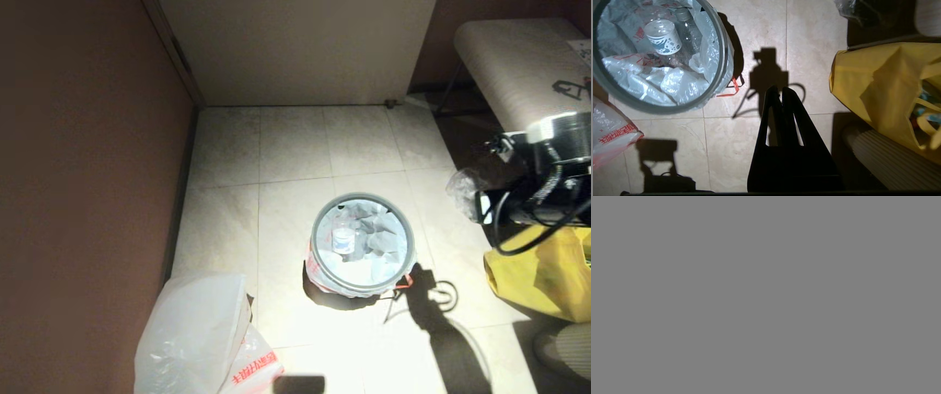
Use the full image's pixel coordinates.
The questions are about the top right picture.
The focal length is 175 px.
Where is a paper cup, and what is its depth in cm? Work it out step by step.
Pixel: (663, 37)
Endpoints: (651, 42), (677, 31)
Size in the image = √((677 - 651)² + (42 - 31)²) = 28 px
True size ≈ 6.1 cm
Distance = focal length × true size / size in the image = 175 × 6.1 / 28 = 38.1 cm
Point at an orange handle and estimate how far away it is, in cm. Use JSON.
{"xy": [737, 88], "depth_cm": 62.6}
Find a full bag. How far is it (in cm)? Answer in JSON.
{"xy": [675, 82], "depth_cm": 38.3}
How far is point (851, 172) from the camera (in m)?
0.713
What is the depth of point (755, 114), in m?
0.647
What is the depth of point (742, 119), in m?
0.648
